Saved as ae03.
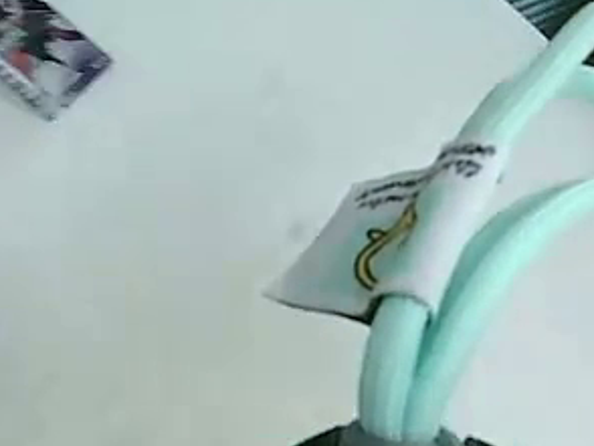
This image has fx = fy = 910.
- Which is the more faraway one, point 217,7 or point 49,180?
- Point 217,7 is more distant.
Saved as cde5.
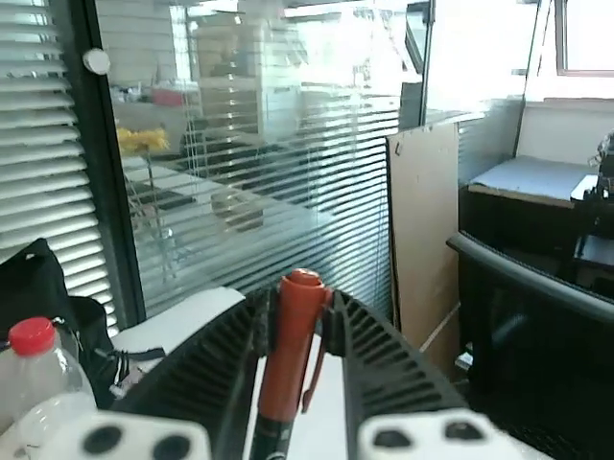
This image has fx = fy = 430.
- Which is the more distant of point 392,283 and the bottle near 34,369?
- My answer is point 392,283.
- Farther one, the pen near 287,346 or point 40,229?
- Probably point 40,229.
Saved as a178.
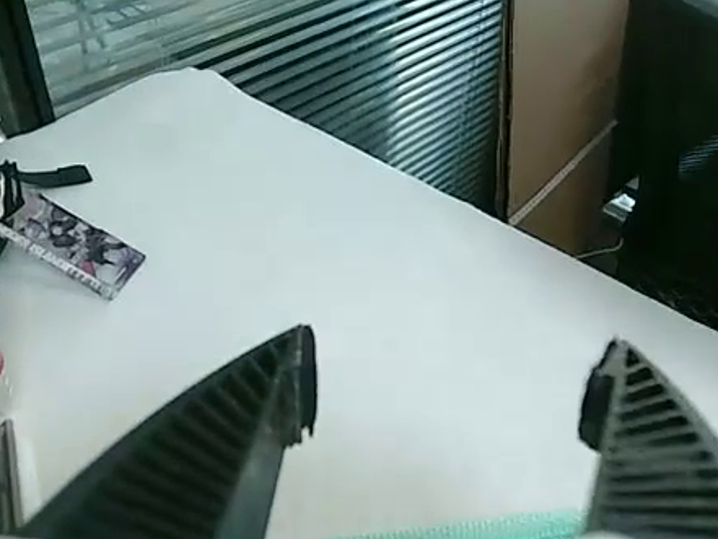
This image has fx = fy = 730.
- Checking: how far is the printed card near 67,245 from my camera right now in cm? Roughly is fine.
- 53 cm.
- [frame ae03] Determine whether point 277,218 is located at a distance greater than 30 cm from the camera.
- yes
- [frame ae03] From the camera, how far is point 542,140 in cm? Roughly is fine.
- It's roughly 49 cm from the lens.
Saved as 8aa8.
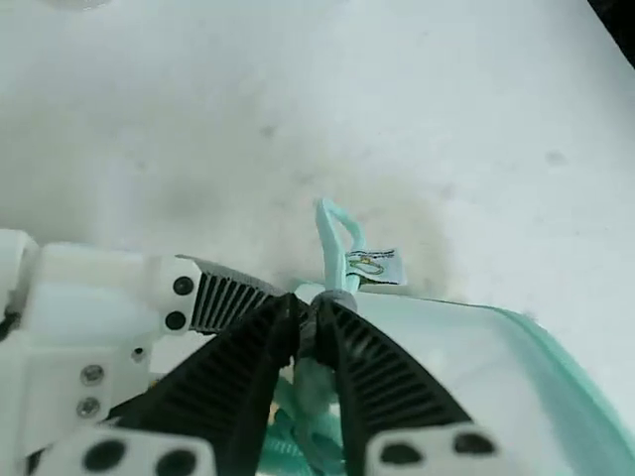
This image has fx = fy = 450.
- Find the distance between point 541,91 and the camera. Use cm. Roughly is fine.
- Roughly 37 cm.
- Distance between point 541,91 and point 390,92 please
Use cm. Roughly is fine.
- roughly 13 cm
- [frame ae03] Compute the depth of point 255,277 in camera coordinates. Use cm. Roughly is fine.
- That's 43 cm.
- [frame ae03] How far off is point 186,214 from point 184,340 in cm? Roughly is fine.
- I get 7 cm.
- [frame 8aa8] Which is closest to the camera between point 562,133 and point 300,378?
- Pretty sure it's point 300,378.
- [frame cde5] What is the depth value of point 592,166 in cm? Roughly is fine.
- I'd estimate 170 cm.
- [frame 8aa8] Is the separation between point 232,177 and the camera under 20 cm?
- no
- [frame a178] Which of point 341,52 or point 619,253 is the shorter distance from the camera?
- Point 619,253 is the nearer one.
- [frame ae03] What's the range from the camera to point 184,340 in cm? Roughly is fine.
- Estimated at 40 cm.
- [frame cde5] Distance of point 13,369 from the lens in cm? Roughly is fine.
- It's about 37 cm away.
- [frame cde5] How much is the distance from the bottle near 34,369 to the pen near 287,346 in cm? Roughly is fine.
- ~34 cm
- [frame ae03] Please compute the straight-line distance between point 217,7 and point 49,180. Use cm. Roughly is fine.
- I'd say 14 cm.
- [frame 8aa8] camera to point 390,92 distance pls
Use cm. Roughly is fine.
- Estimated at 35 cm.
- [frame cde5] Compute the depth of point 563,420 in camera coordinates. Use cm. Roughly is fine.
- Somewhere near 63 cm.
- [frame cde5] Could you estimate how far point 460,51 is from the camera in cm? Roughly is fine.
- I'd say 133 cm.
